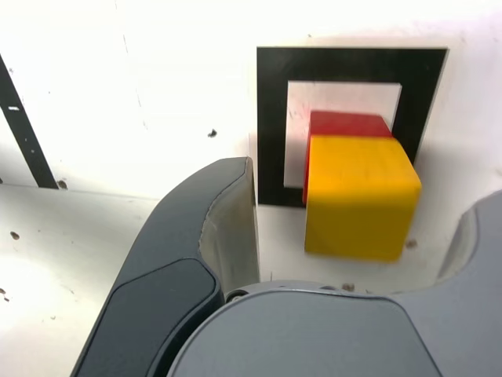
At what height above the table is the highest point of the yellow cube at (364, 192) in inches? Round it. 3 inches
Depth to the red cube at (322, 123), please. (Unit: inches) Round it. 6 inches
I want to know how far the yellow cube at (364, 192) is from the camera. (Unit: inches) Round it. 4 inches
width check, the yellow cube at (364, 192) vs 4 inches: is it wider no
